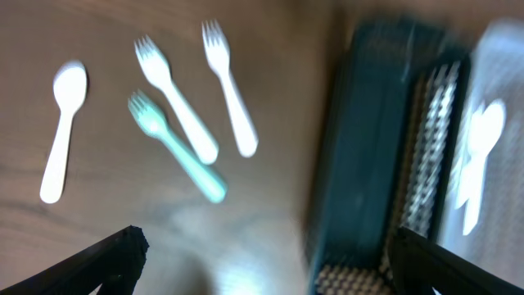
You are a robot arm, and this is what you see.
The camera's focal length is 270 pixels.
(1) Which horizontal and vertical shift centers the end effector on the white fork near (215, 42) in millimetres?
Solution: 58 mm to the left, 46 mm up
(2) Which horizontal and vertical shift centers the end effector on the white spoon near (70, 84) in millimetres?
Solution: 221 mm to the left, 5 mm up
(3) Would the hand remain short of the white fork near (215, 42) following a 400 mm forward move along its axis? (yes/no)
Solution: No
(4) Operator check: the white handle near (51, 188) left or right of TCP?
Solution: Left
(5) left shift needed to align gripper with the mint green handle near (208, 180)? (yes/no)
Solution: Yes
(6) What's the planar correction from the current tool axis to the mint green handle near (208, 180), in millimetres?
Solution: 67 mm to the left, 106 mm down
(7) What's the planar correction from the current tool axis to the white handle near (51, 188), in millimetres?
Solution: 247 mm to the left, 104 mm down
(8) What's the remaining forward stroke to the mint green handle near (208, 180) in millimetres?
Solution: 202 mm
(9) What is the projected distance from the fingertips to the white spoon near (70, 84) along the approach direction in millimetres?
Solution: 230 mm
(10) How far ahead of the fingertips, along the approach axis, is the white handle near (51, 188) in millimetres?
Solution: 183 mm
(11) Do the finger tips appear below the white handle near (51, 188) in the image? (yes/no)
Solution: Yes
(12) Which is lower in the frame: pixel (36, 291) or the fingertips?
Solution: Pixel (36, 291)
